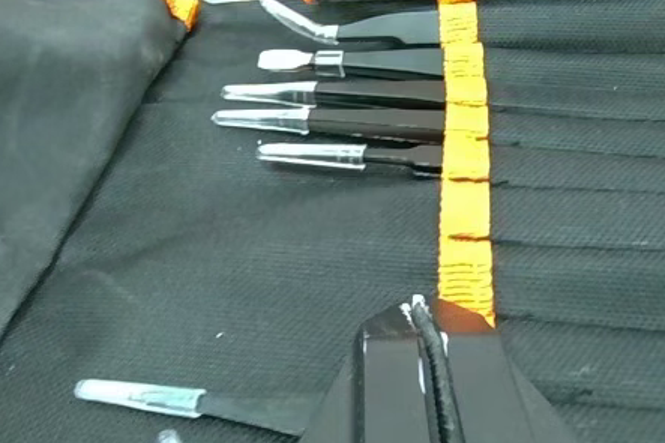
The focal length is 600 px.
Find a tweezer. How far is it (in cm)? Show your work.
Location: (362, 95)
Edge pixels: (222, 91), (443, 95)
Apparent span = √((443 - 222)² + (95 - 91)²) = 221 px
Physical span ≈ 5.8 cm
Depth = focal length · physical span / apparent span = 600 · 5.8 / 221 = 15.7 cm
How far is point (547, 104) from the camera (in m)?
0.148
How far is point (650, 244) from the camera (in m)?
0.114
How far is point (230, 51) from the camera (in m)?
0.175
